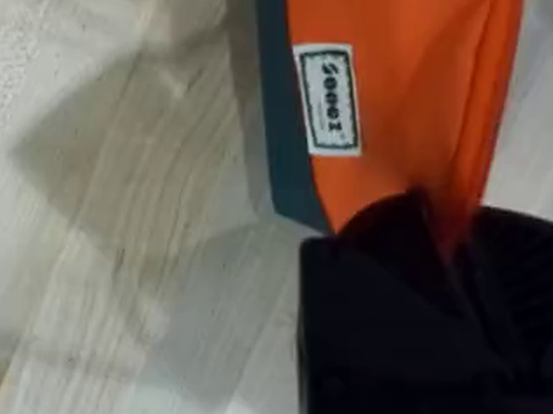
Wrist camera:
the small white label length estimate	36 mm
